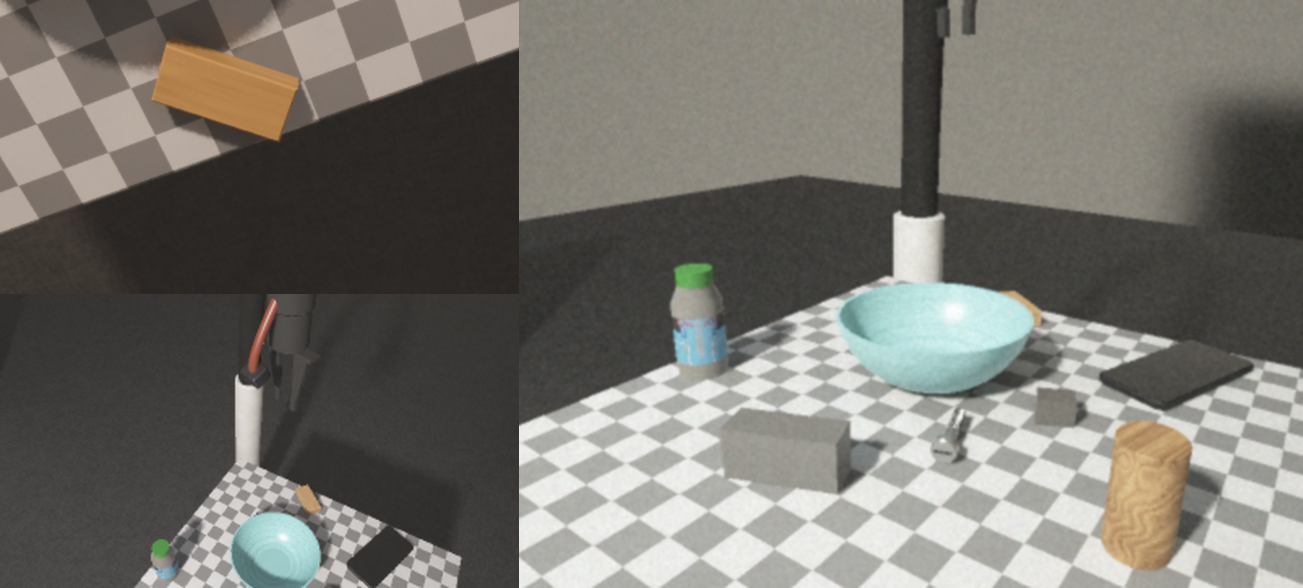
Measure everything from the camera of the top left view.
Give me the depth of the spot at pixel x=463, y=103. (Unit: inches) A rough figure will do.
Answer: 46
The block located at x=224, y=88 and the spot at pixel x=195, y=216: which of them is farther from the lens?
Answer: spot at pixel x=195, y=216
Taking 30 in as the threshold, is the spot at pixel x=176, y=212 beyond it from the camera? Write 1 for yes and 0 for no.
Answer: 1
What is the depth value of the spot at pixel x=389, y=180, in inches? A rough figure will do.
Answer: 49
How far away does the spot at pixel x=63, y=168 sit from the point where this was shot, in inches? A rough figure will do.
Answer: 16
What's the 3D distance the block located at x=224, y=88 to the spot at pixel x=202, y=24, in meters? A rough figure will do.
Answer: 0.03
